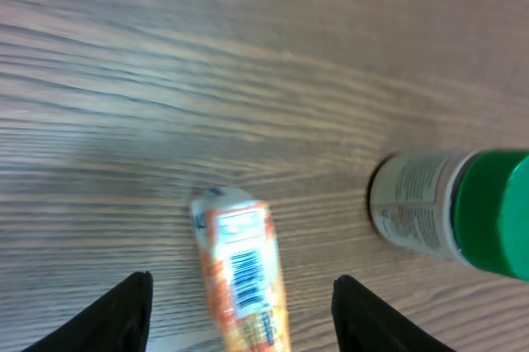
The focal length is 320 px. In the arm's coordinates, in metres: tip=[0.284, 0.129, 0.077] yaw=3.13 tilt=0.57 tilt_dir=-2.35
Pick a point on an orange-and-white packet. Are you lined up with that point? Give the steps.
Orange-and-white packet: pixel (233, 225)
Going straight down, the gripper lands at: (207, 257)
Error right in the picture ≈ 0.009 m
Error up in the picture ≈ 0.014 m
Picture right, in the arm's axes = (cos(yaw), sin(yaw)) = (cos(3.13), sin(3.13)) = (-1.000, 0.012)
Picture up, in the arm's axes = (-sin(yaw), cos(yaw)) = (-0.012, -1.000)
Move = error right × picture right + error up × picture up = 0.009 × (-1.000, 0.012) + 0.014 × (-0.012, -1.000) = (-0.009, -0.014) m
New position = tip + move = (0.284, 0.129) + (-0.009, -0.014) = (0.275, 0.115) m
Distance to move = √((-0.009)² + (-0.014)²) = 0.017 m
Lined up (within 0.02 m)? 0.017 < 0.02, so yes
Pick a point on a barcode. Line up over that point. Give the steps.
Barcode: pixel (249, 275)
Going straight down, the gripper lands at: (207, 257)
Error right in the picture ≈ 0.015 m
Error up in the picture ≈ -0.007 m
Picture right, in the arm's axes = (cos(yaw), sin(yaw)) = (cos(3.13), sin(3.13)) = (-1.000, 0.012)
Picture up, in the arm's axes = (-sin(yaw), cos(yaw)) = (-0.012, -1.000)
Move = error right × picture right + error up × picture up = 0.015 × (-1.000, 0.012) + (-0.007) × (-0.012, -1.000) = (-0.015, 0.007) m
New position = tip + move = (0.284, 0.129) + (-0.015, 0.007) = (0.269, 0.136) m
Distance to move = √((-0.015)² + 0.007²) = 0.017 m
Already lined up (within 0.02 m)? 0.017 < 0.02, so yes
